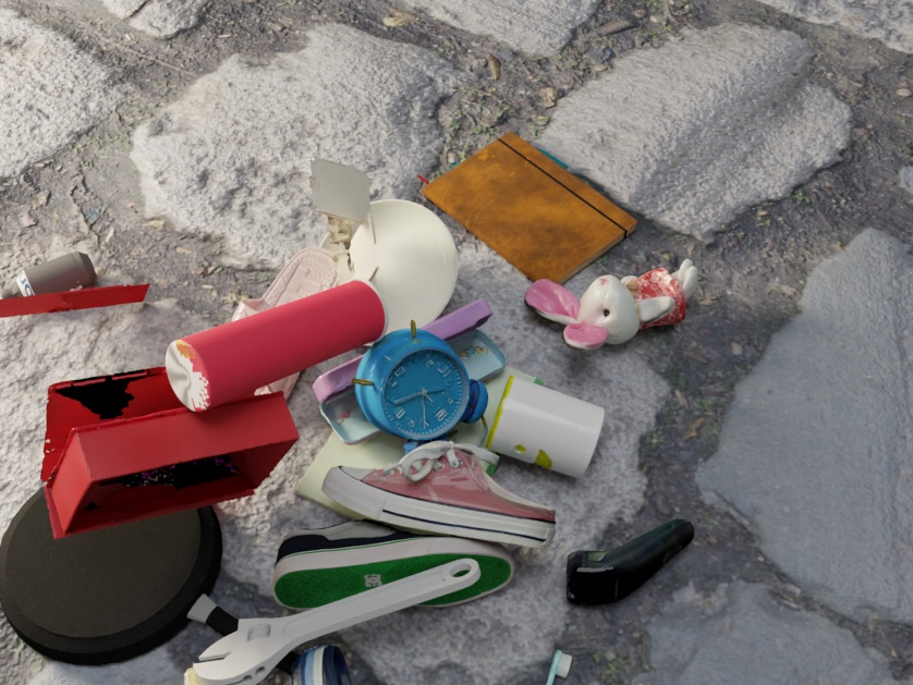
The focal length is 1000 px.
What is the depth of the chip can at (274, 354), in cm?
95.2
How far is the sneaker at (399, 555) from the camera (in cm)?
98.7
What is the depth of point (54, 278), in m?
1.188
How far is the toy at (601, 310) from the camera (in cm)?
115.5
